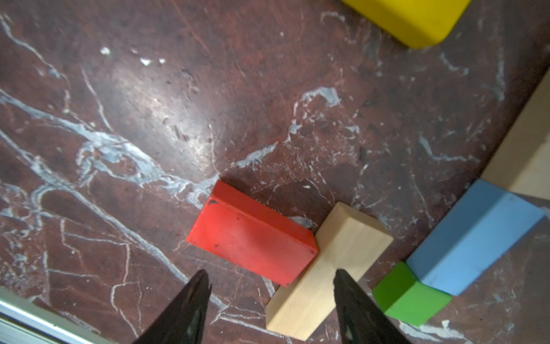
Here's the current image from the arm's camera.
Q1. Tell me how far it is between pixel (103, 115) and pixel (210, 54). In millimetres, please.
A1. 55

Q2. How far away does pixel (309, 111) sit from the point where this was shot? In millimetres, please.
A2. 88

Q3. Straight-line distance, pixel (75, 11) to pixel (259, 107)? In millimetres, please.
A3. 76

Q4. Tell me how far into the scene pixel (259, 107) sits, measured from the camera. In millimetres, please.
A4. 87

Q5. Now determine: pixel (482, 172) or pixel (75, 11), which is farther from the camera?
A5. pixel (482, 172)

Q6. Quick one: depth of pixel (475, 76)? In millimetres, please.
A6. 84

